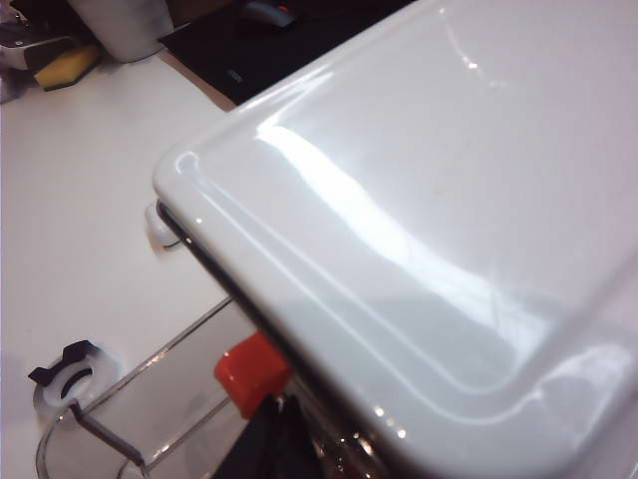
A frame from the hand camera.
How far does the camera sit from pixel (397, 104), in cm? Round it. 13 centimetres
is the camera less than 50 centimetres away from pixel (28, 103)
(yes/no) no
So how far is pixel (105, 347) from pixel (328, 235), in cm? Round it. 28 centimetres
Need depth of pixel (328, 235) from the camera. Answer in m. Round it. 0.10 metres
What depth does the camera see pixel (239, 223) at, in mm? 109 millimetres
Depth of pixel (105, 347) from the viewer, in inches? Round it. 12 inches
